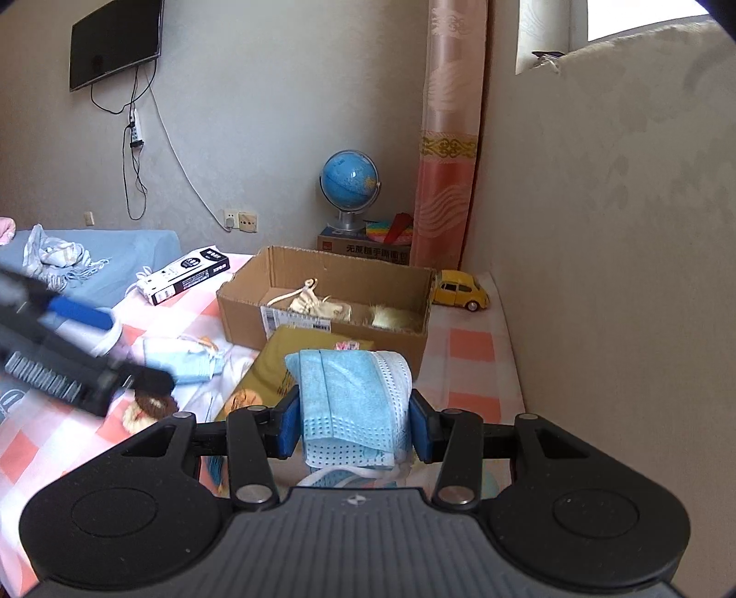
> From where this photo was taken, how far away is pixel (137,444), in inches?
About 2.7 in
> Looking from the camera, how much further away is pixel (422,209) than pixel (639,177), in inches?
About 27.6 in
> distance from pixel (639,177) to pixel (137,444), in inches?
About 11.4 in
